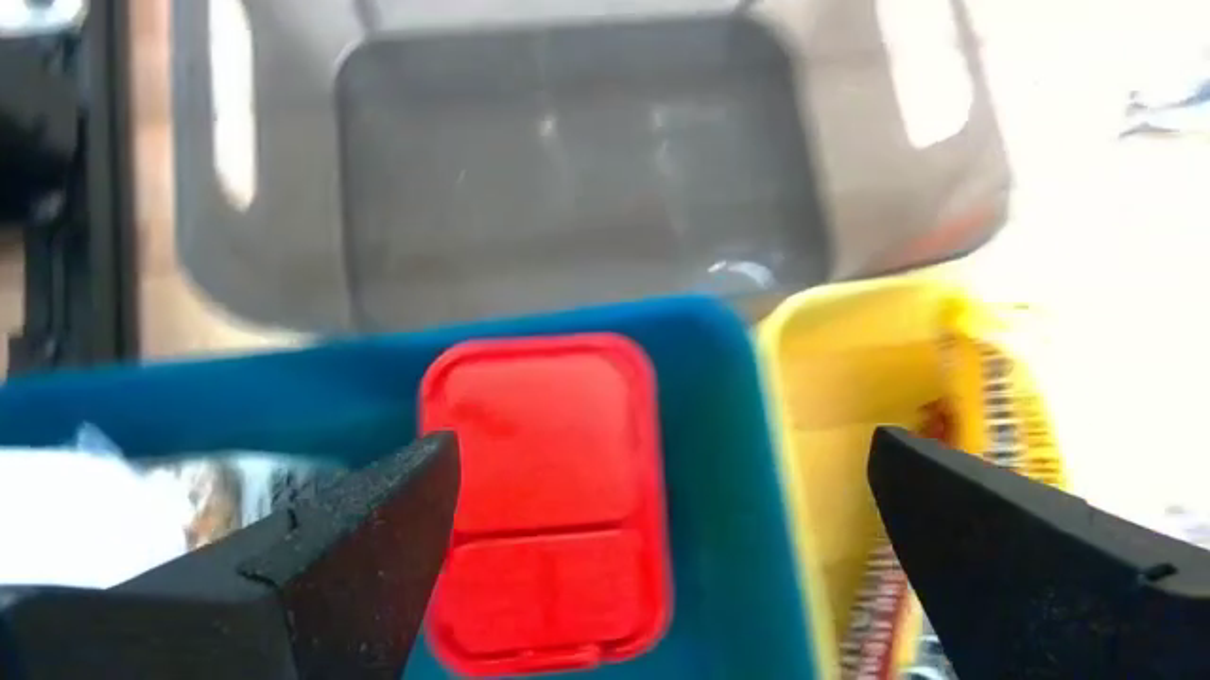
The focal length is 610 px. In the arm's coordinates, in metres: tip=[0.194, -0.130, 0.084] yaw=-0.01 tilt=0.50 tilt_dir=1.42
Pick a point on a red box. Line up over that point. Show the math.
Red box: pixel (551, 495)
Where the gripper would land: (649, 450)
Offset right in the image ~ -0.021 m
Offset up in the image ~ -0.009 m
Image right, in the arm's axes = (cos(yaw), sin(yaw)) = (cos(-0.01), sin(-0.01)) = (1.000, -0.010)
Image up, in the arm's axes = (-sin(yaw), cos(yaw)) = (0.010, 1.000)
Move = offset right * image right + offset up * image up = -0.021 * (1.000, -0.010) + (-0.009) * (0.010, 1.000) = (-0.021, -0.009) m
Goal = tip + move = (0.194, -0.130) + (-0.021, -0.009) = (0.173, -0.139) m
Distance to move = sqrt((-0.021)**2 + (-0.009)**2) = 0.023 m
Lined up before the move (within 0.02 m)? 0.023 >= 0.02, so no
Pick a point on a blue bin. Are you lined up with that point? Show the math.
Blue bin: pixel (728, 359)
Where the gripper would land: (649, 450)
Offset right in the image ~ 0.024 m
Offset up in the image ~ 0.023 m
Image right, in the arm's axes = (cos(yaw), sin(yaw)) = (cos(-0.01), sin(-0.01)) = (1.000, -0.010)
Image up, in the arm's axes = (-sin(yaw), cos(yaw)) = (0.010, 1.000)
Move = offset right * image right + offset up * image up = 0.024 * (1.000, -0.010) + 0.023 * (0.010, 1.000) = (0.024, 0.023) m
Goal = tip + move = (0.194, -0.130) + (0.024, 0.023) = (0.218, -0.107) m
Distance to move = sqrt(0.024**2 + 0.023**2) = 0.033 m
Lined up (within 0.02 m)? 0.033 >= 0.02, so no
